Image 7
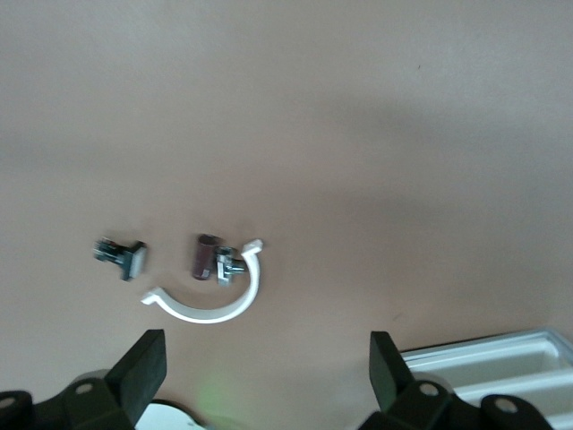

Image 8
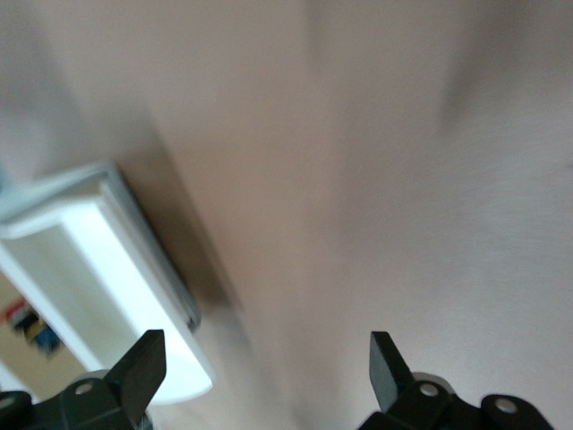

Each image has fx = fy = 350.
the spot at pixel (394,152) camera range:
9 inches
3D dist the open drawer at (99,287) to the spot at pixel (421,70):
18 inches
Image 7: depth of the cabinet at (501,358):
24 inches
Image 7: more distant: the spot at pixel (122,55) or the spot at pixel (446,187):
The spot at pixel (446,187)
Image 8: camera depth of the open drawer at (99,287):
18 inches
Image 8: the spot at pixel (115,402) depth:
4 inches
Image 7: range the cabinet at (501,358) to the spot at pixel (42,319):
30 inches
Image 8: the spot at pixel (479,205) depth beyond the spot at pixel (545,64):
2 inches
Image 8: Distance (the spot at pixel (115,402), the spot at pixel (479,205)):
9 inches
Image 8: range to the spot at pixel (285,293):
15 inches
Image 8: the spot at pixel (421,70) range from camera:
8 inches
